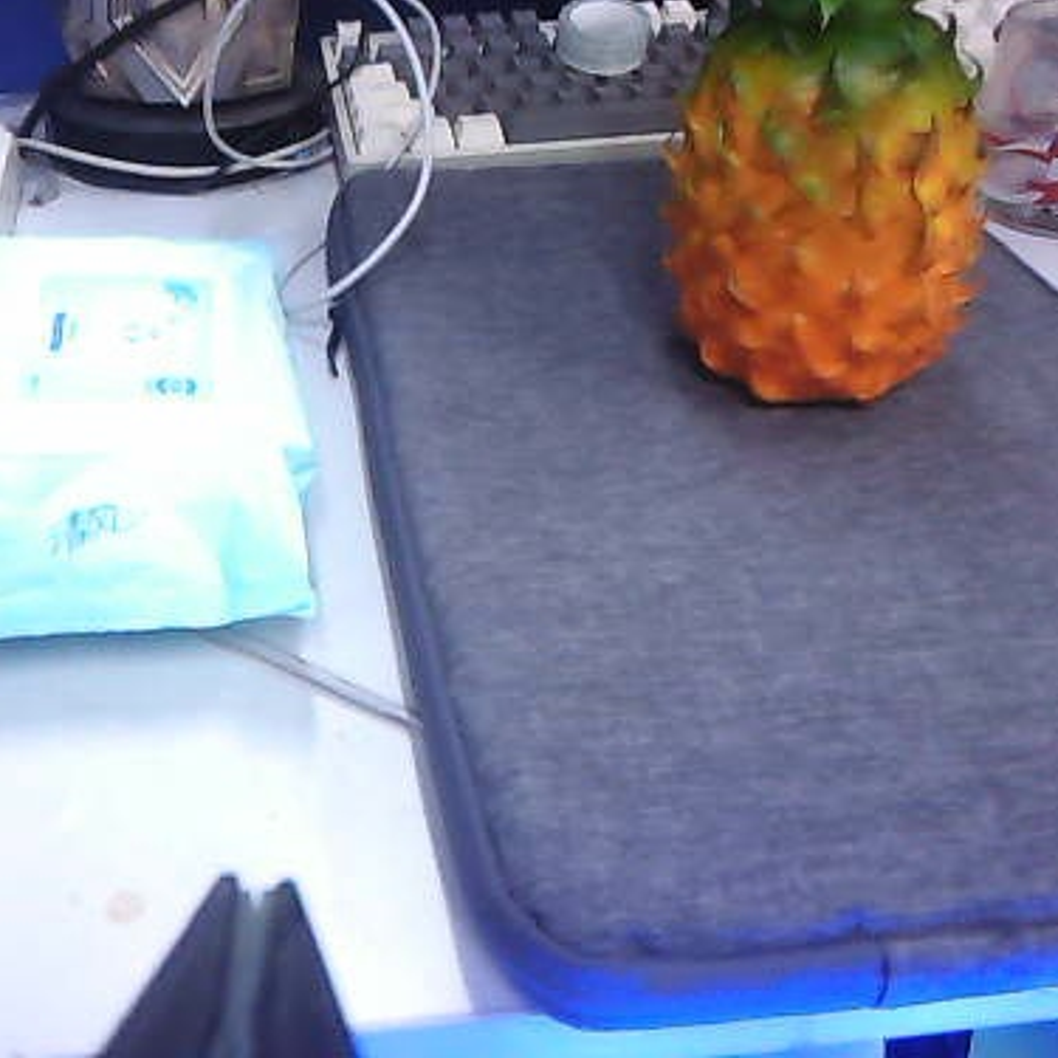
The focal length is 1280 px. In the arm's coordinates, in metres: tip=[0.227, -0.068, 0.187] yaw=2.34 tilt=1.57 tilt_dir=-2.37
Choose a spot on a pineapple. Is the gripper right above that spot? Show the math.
Pineapple: pixel (822, 213)
Spot straight below the gripper: below the picture
Error right in the picture ~ 0.137 m
Error up in the picture ~ 0.298 m
Picture right, in the arm's axes = (cos(yaw), sin(yaw)) = (cos(2.34), sin(2.34)) = (-0.696, 0.718)
Picture up, in the arm's axes = (-sin(yaw), cos(yaw)) = (-0.718, -0.696)
Move = error right * picture right + error up * picture up = 0.137 * (-0.696, 0.718) + 0.298 * (-0.718, -0.696) = (-0.309, -0.109) m
New position = tip + move = (0.227, -0.068) + (-0.309, -0.109) = (-0.082, -0.177) m
Distance to move = sqrt((-0.309)**2 + (-0.109)**2) = 0.328 m
Lined up (within 0.02 m)? 0.328 >= 0.02, so no
